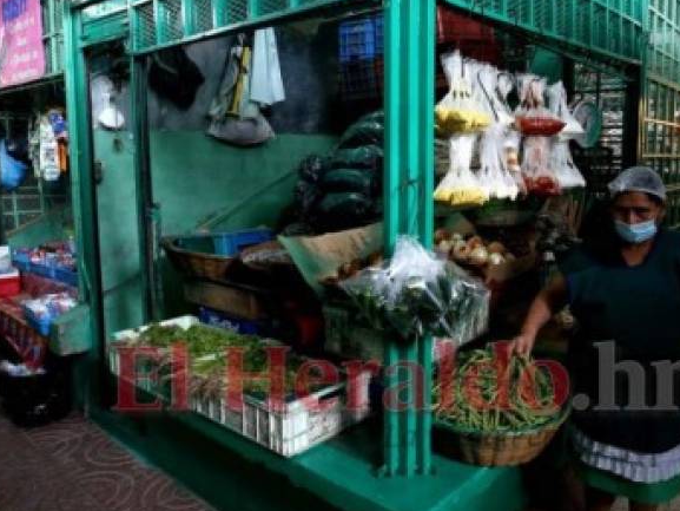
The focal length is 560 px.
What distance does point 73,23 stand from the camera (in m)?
4.56

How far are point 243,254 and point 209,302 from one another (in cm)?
54

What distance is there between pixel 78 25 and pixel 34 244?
3771 mm

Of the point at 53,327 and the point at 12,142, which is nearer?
the point at 53,327

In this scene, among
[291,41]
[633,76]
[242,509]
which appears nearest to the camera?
[242,509]

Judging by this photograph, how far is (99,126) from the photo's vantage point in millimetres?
5245

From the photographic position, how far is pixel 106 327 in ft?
17.0

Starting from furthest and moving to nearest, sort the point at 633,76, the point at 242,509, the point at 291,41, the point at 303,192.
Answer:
the point at 291,41, the point at 303,192, the point at 633,76, the point at 242,509

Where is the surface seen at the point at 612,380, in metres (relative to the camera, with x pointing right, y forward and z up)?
(1.32, 2.60, -0.60)

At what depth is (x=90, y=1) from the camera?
4.35 metres

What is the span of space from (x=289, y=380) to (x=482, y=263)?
54.3 inches

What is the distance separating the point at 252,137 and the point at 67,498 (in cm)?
359

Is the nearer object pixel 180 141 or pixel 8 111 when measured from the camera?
pixel 180 141

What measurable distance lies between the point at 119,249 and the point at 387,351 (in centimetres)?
369

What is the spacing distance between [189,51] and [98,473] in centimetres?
387

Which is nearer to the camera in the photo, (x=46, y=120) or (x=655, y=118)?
(x=655, y=118)

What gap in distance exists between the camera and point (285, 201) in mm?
6539

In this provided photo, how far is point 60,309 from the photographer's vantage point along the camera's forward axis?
17.5ft

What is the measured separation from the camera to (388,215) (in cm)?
249

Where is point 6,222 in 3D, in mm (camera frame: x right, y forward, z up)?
(-4304, 7823, 461)

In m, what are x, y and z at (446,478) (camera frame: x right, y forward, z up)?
(0.53, 2.75, -1.08)

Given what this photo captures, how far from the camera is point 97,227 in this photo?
4775 millimetres

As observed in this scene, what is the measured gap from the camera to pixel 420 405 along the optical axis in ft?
8.78
